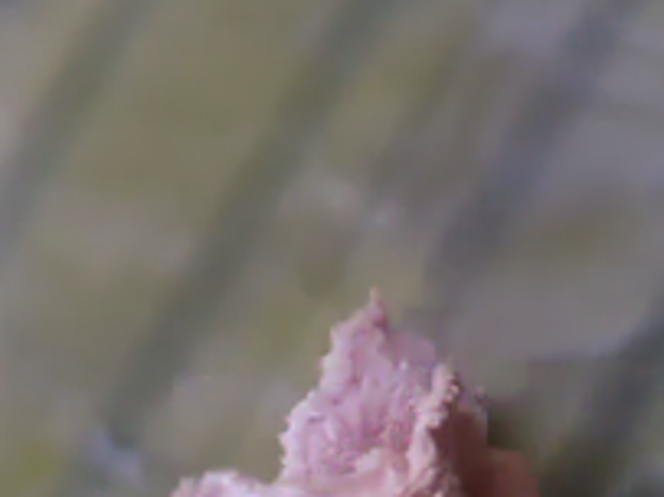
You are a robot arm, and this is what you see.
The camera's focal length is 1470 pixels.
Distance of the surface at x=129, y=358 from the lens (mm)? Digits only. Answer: 291
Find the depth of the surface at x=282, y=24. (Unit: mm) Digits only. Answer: 271
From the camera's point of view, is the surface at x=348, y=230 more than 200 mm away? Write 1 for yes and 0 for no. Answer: 1
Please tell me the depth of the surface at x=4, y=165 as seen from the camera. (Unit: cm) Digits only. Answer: 29.3
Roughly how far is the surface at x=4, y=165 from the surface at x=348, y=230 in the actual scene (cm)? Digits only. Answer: 7.0
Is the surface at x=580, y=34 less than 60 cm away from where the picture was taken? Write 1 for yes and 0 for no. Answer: 1
